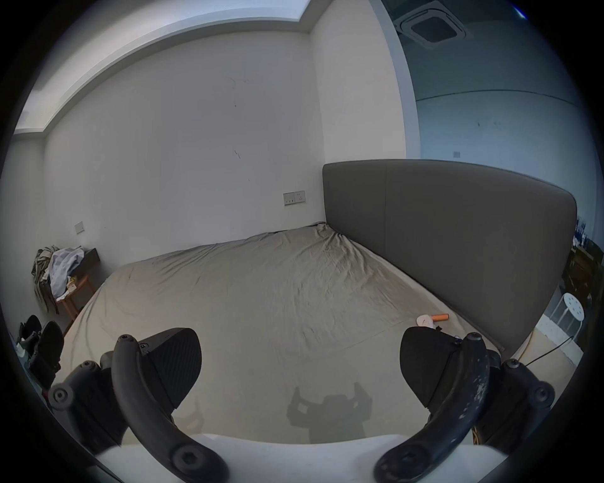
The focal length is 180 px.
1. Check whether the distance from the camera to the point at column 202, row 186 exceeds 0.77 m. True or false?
True
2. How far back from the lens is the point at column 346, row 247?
About 106 cm
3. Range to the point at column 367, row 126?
About 78 cm
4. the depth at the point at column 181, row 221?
About 116 cm
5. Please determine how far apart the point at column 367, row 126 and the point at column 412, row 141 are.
About 29 cm
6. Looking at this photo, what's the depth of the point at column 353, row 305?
About 62 cm
